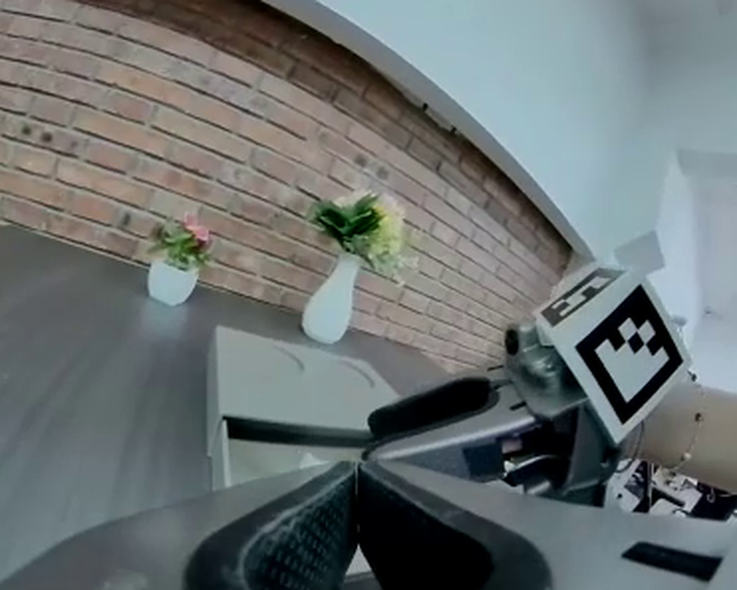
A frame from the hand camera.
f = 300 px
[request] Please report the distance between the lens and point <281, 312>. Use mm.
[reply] 727 millimetres
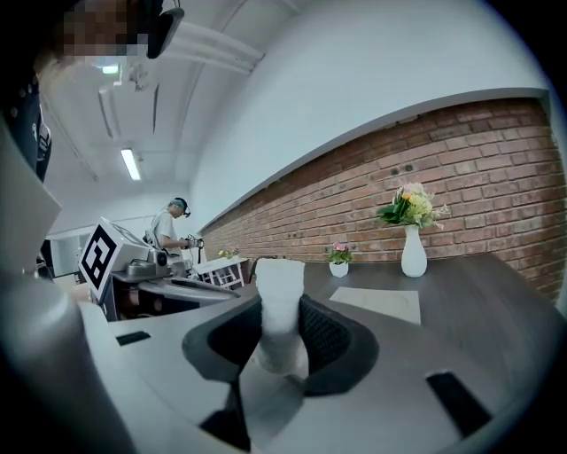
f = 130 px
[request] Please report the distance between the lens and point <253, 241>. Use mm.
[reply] 1437 millimetres
